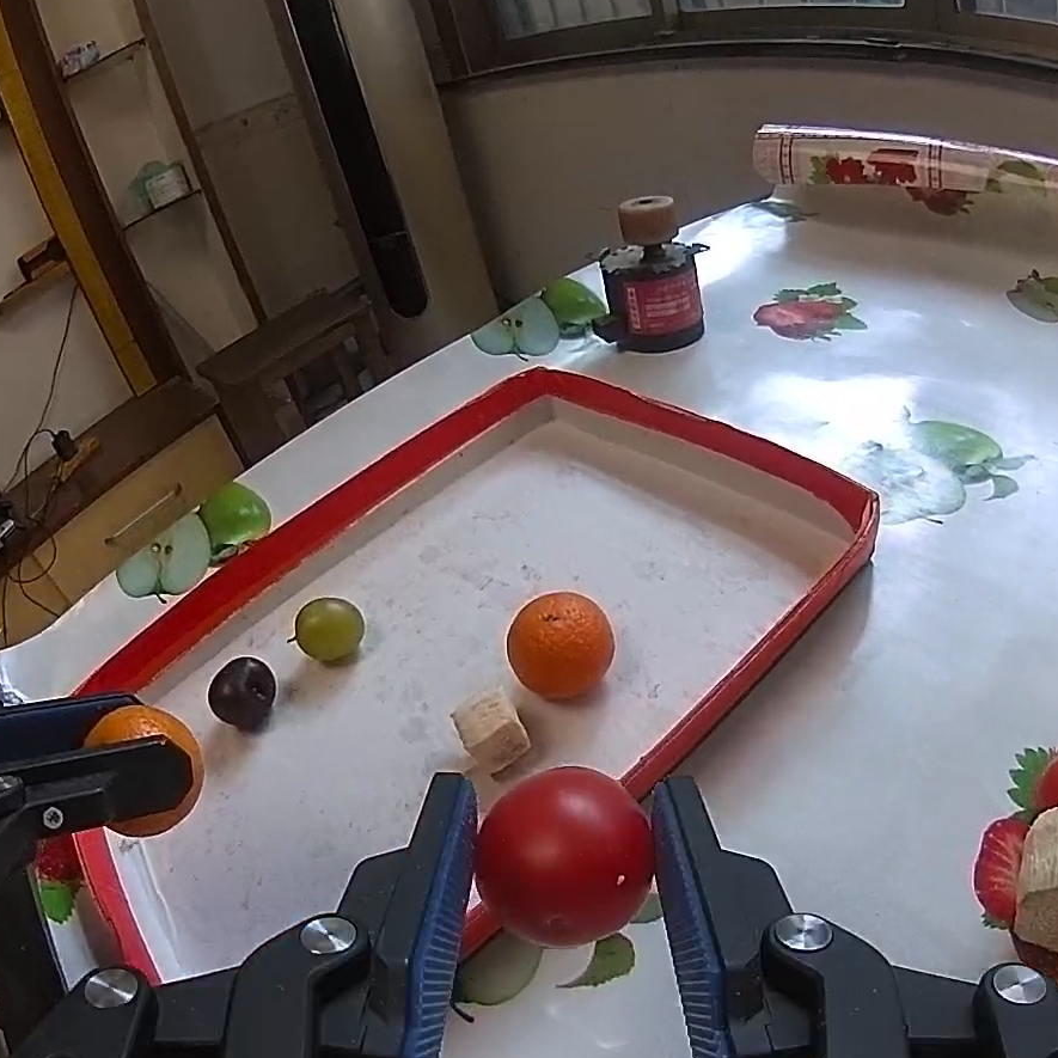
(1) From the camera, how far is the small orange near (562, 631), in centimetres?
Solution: Roughly 23.9 centimetres
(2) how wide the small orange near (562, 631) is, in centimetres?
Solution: Roughly 3.6 centimetres
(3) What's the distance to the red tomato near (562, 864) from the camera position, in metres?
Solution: Roughly 0.110 metres
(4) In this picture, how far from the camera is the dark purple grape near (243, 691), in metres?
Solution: Roughly 0.265 metres
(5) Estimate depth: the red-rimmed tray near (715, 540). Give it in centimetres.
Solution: Roughly 29.7 centimetres
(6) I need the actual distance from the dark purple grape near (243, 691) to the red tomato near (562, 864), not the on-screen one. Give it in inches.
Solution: Roughly 7.8 inches
